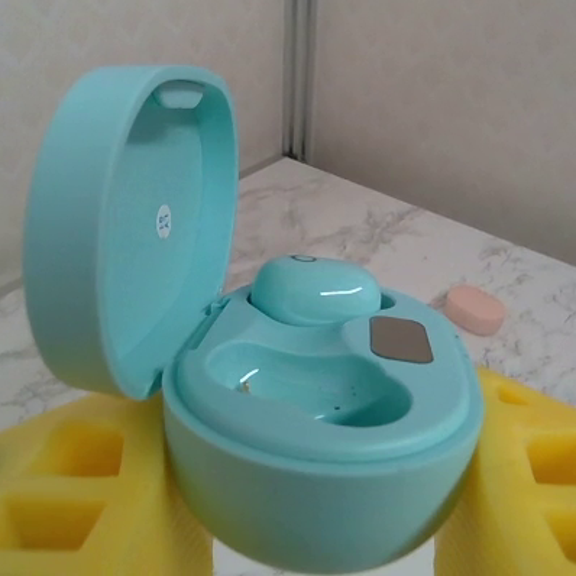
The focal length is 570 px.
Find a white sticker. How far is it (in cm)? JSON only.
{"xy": [165, 222], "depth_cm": 8.9}
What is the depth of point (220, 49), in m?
0.732
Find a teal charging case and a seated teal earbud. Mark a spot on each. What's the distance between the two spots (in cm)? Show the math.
Teal charging case: pixel (323, 437), depth ≈ 5.5 cm
Seated teal earbud: pixel (300, 290), depth ≈ 8.6 cm
Offset in the image plane ≈ 1.1 cm
Depth offset = 8.6 - 5.5 = 3.1 cm
Total distance = √(offset in the image plane² + depth offset²) = √(1.1² + 3.1²) = 3.3 cm
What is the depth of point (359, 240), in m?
0.684
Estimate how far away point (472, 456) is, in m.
0.064
